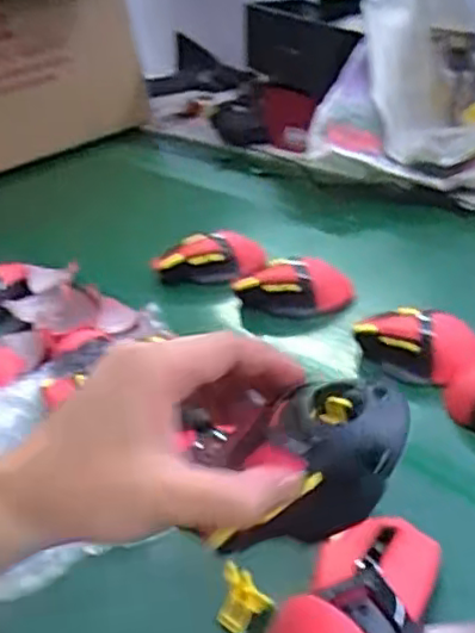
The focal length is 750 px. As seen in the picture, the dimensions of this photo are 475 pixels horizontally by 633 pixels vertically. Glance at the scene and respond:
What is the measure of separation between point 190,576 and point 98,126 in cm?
113.4

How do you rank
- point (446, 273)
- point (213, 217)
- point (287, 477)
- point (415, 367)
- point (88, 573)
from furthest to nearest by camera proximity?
point (213, 217) → point (446, 273) → point (415, 367) → point (88, 573) → point (287, 477)

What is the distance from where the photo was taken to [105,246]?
1.173m

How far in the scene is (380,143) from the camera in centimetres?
94.3

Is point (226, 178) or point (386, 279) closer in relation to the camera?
point (386, 279)

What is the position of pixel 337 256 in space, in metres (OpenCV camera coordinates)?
(0.120, -0.070, 0.894)

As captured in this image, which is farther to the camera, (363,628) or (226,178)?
(226,178)

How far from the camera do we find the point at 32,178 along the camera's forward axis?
4.140 feet

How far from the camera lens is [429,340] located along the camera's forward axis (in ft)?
1.950

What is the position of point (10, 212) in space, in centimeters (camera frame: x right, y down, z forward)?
(-35.3, -15.9, 122.0)

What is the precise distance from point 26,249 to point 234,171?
0.345 m

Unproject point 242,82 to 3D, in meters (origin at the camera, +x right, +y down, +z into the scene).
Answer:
(0.014, -0.461, 1.532)

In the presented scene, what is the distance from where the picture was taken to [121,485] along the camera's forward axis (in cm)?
31.0

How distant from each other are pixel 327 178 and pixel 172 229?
0.256m

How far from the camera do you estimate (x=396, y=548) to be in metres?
0.401

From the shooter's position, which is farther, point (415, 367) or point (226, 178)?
point (226, 178)

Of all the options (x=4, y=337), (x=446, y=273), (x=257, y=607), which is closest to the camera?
(x=257, y=607)

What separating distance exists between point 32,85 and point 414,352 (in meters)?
0.975

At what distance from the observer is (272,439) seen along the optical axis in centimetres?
33.5

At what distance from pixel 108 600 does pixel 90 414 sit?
0.195 meters

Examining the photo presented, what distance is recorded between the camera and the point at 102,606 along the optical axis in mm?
461

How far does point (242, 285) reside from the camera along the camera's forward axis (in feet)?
2.441

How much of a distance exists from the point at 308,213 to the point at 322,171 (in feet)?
0.296
